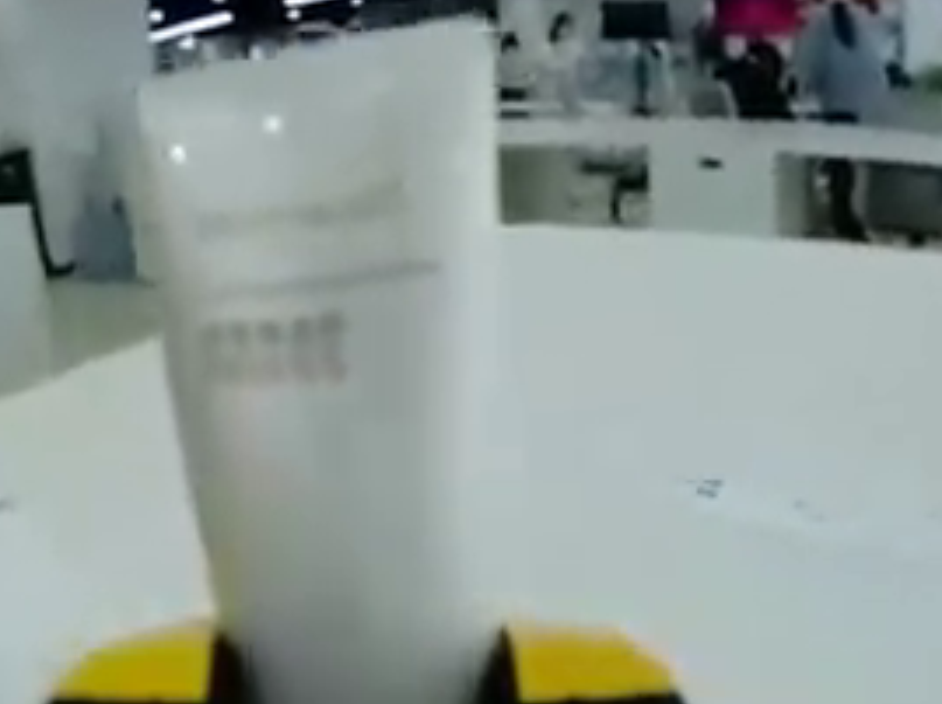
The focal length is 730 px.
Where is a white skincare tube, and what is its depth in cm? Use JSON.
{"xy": [316, 180], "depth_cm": 8.2}
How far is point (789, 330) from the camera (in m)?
0.481
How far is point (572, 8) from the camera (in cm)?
506.2
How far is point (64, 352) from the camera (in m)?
2.957
